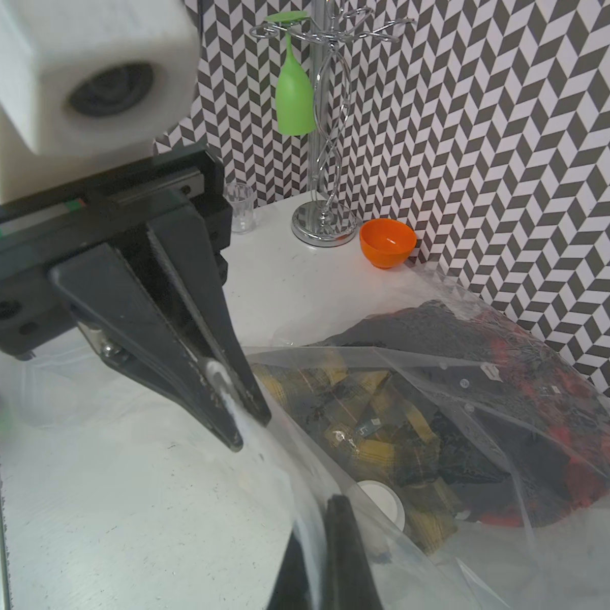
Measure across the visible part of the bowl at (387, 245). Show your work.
Real span ≈ 10.0 cm
Edge pixels: (388, 218), (388, 269)
Span in pixels = 269 - 218 = 51 px
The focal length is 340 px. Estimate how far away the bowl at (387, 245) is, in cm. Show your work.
Depth = focal length × real span / span in pixels = 340 × 10.0 / 51 = 66.7 cm
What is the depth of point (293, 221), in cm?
74.7
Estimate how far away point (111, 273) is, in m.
0.110
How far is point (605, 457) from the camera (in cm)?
44.3
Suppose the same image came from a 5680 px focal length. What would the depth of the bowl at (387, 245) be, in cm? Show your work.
Depth = focal length × real span / span in pixels = 5680 × 10.0 / 51 = 1113.7 cm
